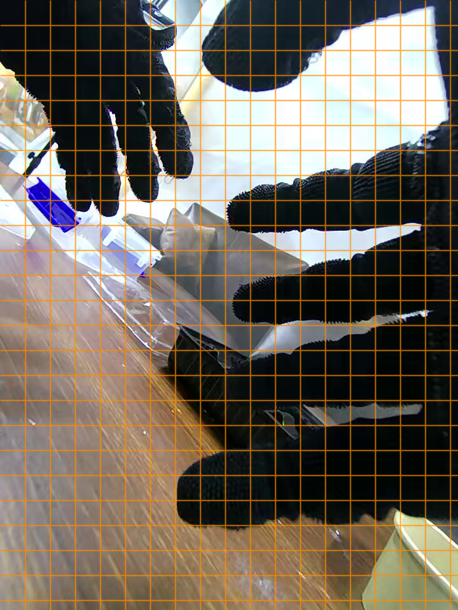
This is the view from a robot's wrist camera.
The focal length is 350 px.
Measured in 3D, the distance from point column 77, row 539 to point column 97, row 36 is 23.5 centimetres.
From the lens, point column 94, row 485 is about 13.3 centimetres away.
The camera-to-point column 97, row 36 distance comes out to 18.5 centimetres.
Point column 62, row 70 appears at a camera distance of 21.3 centimetres.
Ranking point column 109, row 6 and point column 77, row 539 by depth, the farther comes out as point column 109, row 6.
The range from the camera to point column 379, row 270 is 10.3 centimetres.
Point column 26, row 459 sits 12.1 centimetres from the camera.
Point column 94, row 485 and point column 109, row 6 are 22.0 centimetres apart.
